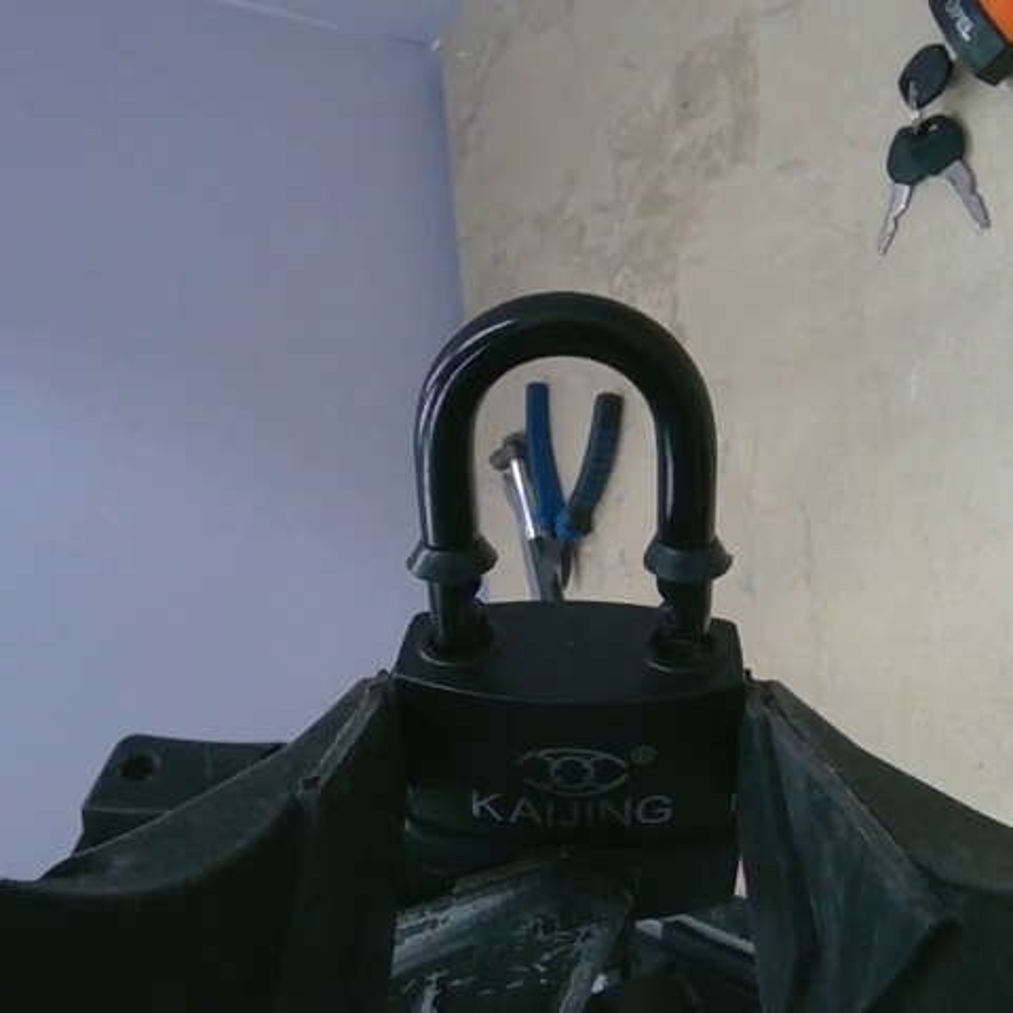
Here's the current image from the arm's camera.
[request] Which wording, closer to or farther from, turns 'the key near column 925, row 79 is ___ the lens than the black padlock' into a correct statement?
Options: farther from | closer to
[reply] farther from
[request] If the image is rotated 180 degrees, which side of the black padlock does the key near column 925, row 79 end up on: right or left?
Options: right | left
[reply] left
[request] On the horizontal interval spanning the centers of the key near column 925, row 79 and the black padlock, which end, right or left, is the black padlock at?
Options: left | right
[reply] left
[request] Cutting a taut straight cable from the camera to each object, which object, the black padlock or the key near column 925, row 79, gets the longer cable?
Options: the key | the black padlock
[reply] the key
